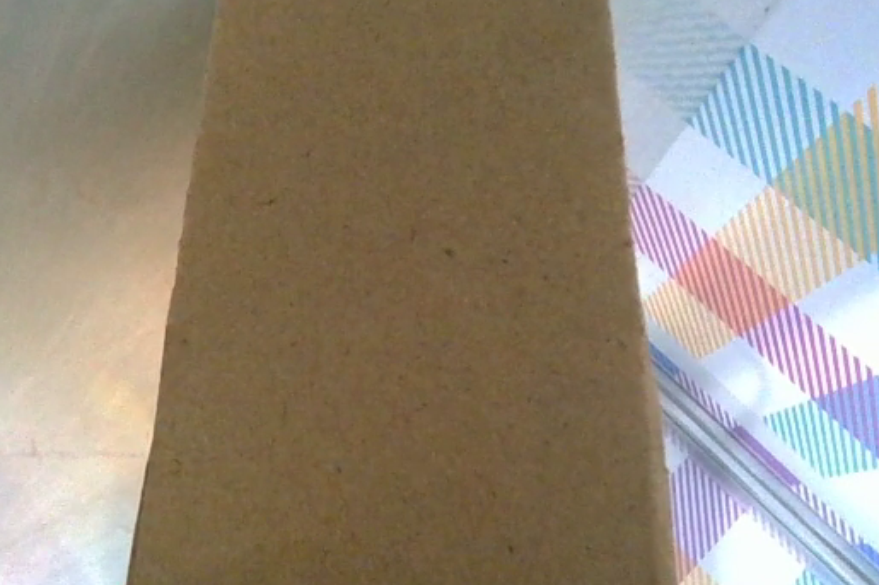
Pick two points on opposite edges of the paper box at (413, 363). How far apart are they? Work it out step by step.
Physical span ≈ 4.7 cm
Endpoints: (162, 363), (647, 363)
Span in pixels = 647 - 162 = 485 px
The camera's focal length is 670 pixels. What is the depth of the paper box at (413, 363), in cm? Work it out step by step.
Depth = focal length · physical span / span in pixels = 670 · 4.7 / 485 = 6.5 cm
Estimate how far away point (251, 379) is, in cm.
6.4
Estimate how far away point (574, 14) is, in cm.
7.7
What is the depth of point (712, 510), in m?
0.79
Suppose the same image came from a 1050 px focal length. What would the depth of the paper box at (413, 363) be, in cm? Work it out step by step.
Depth = focal length · physical span / span in pixels = 1050 · 4.7 / 485 = 10.2 cm
